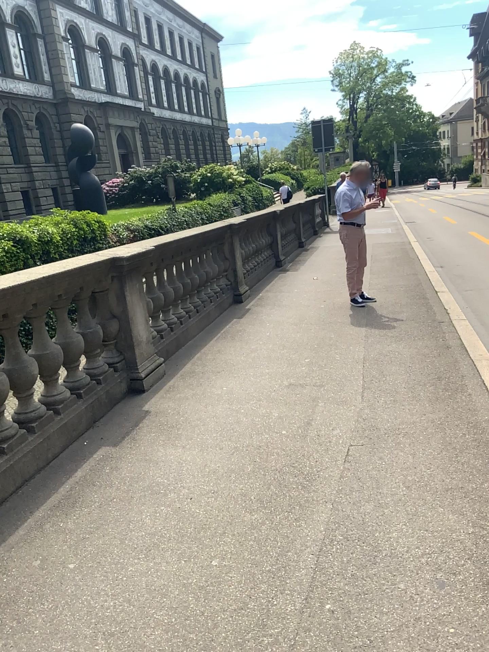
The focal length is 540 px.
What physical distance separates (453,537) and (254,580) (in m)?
0.84

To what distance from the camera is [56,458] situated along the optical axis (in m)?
3.10

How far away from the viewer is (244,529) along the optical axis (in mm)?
2393

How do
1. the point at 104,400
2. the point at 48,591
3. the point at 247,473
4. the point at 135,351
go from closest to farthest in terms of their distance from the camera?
the point at 48,591 → the point at 247,473 → the point at 104,400 → the point at 135,351

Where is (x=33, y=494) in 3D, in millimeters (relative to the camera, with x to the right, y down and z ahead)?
(-1056, 881, 2723)

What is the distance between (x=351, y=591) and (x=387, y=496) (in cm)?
65

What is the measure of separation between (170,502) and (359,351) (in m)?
2.59

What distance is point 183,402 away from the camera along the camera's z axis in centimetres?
386

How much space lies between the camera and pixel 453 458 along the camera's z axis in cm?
284

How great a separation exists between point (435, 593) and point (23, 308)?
2.33m

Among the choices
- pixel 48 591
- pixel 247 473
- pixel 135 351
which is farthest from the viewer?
pixel 135 351

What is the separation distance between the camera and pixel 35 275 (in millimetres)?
3004

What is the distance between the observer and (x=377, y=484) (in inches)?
106

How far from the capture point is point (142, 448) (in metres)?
3.21

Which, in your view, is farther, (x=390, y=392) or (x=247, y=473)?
(x=390, y=392)

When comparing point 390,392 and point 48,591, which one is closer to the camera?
point 48,591

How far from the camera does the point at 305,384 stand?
13.4ft

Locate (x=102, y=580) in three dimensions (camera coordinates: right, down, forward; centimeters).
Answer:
(-56, 103, 213)

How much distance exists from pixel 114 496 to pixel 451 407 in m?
2.12

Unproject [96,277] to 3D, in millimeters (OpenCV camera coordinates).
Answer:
(-990, -278, 3660)

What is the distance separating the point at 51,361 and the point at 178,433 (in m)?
0.88

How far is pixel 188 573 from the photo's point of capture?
2.14m

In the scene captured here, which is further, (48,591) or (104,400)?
(104,400)
